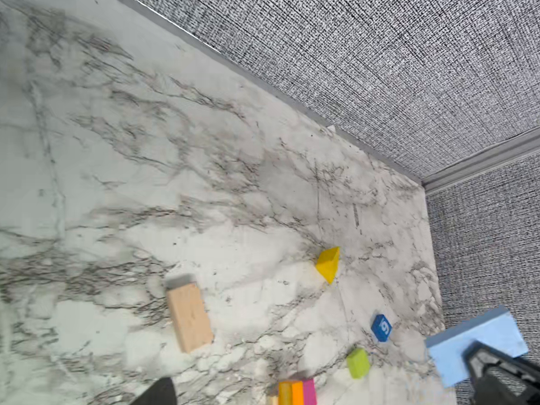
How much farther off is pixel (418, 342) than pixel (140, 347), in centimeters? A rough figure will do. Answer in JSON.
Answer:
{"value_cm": 24}
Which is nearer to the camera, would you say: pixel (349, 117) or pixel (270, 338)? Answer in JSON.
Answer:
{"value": "pixel (270, 338)"}
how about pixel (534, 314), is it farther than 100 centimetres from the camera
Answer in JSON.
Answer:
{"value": false}
